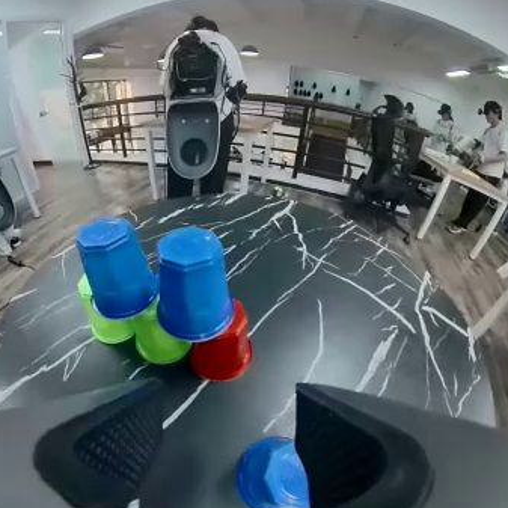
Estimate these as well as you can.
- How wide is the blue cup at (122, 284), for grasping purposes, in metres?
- Close to 0.050 m.
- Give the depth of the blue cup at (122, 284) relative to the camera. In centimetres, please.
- 18.5 cm.
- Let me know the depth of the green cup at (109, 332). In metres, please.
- 0.254 m, roughly.
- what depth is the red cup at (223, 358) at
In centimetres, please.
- The depth is 21.6 cm.
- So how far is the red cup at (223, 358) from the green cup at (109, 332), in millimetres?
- Straight line: 147 mm.
